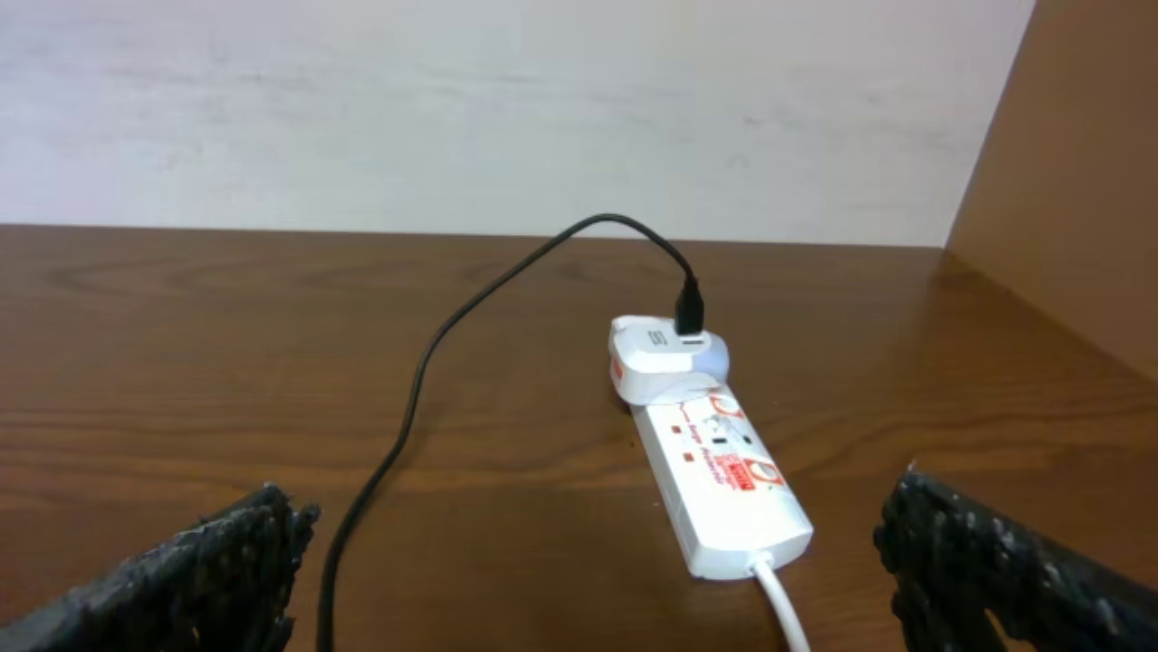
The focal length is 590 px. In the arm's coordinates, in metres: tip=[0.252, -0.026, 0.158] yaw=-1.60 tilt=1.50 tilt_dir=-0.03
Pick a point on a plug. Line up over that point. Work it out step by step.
Plug: at (659, 355)
Going straight down, the gripper lands: below the image
Gap right in the image ≈ 0.056 m
Gap up in the image ≈ 0.227 m
Image right, in the arm's axes = (cos(yaw), sin(yaw)) = (cos(-1.60), sin(-1.60)) = (-0.029, -1.000)
Image up, in the arm's axes = (-sin(yaw), cos(yaw)) = (1.000, -0.029)
Move = gap right * image right + gap up * image up = 0.056 * (-0.029, -1.000) + 0.227 * (1.000, -0.029) = (0.225, -0.063) m
Goal = tip + move = (0.252, -0.026) + (0.225, -0.063) = (0.477, -0.089) m
Distance to move = sqrt(0.225^2 + (-0.063)^2) = 0.234 m
Already lined up (within 0.02 m)? 0.234 >= 0.02, so no
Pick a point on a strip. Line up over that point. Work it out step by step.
Strip: at (719, 480)
Going straight down, the gripper lands: below the image
Gap right in the image ≈ 0.085 m
Gap up in the image ≈ 0.163 m
Image right, in the arm's axes = (cos(yaw), sin(yaw)) = (cos(-1.60), sin(-1.60)) = (-0.029, -1.000)
Image up, in the arm's axes = (-sin(yaw), cos(yaw)) = (1.000, -0.029)
Move = gap right * image right + gap up * image up = 0.085 * (-0.029, -1.000) + 0.163 * (1.000, -0.029) = (0.161, -0.090) m
Goal = tip + move = (0.252, -0.026) + (0.161, -0.090) = (0.413, -0.116) m
Distance to move = sqrt(0.161^2 + (-0.090)^2) = 0.184 m
Already lined up (within 0.02 m)? 0.184 >= 0.02, so no
